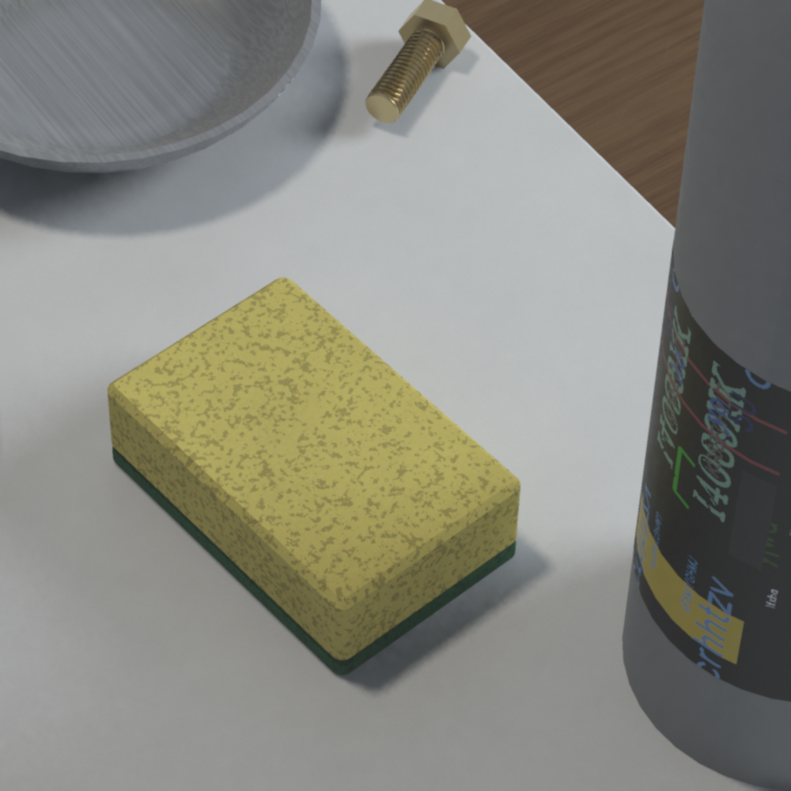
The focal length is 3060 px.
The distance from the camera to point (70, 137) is 94 centimetres.
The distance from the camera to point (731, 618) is 75 centimetres.
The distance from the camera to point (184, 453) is 82 centimetres.
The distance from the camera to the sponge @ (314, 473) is 82 centimetres.
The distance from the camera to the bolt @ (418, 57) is 95 centimetres.
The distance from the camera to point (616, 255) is 91 centimetres.
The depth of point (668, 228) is 92 centimetres.
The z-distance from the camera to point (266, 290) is 86 centimetres.
